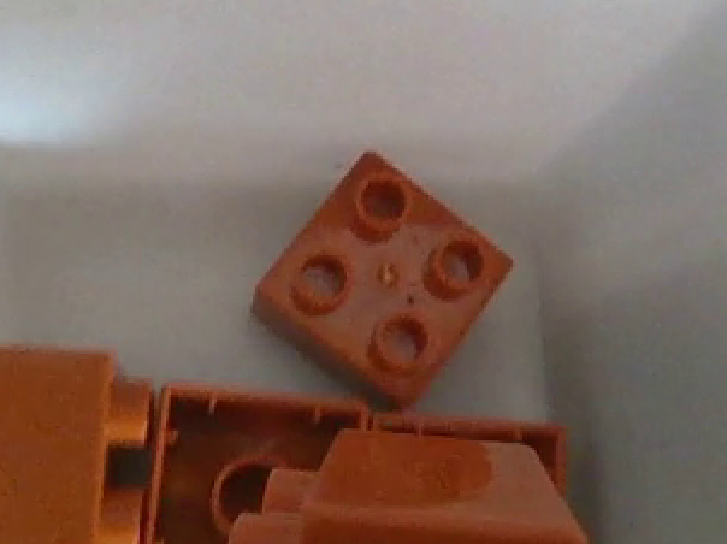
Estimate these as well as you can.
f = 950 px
Input: Would you mind estimating how wide the orange lego near (383, 280) is? Use a full sentence.
Output: The breadth of the orange lego near (383, 280) is about 3.1 centimeters.
